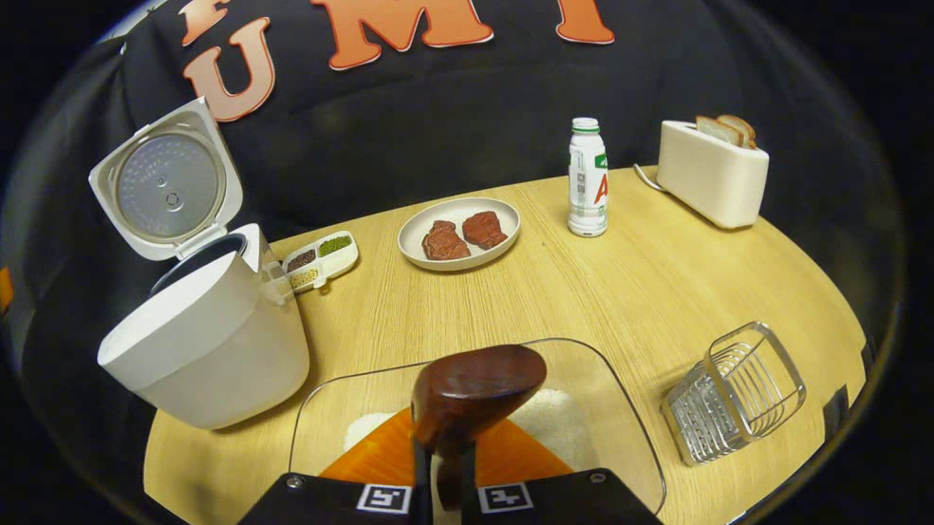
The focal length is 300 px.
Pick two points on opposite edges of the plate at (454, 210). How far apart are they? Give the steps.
Actual size ≈ 20.7 cm
Opposite edges: (399, 246), (519, 222)
Size in the image = √((519 − 399)² + (246 − 222)²) = 122 px
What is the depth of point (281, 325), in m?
0.270
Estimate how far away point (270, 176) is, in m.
0.651
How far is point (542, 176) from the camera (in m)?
0.704
